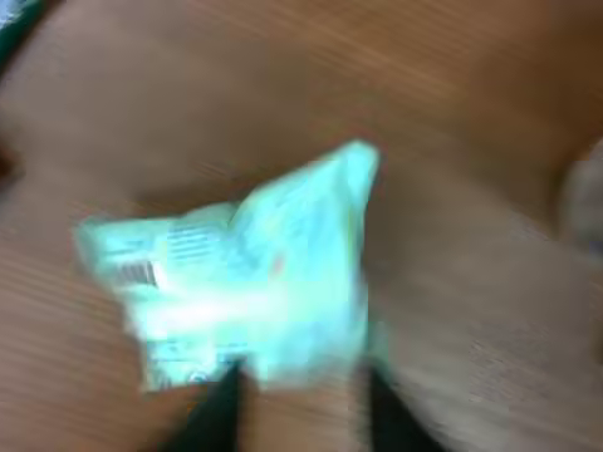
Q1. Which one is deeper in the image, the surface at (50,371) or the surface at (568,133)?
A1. the surface at (50,371)

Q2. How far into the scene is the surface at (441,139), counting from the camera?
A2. 17.0 cm

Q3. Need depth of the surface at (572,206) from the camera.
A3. 16.9 cm

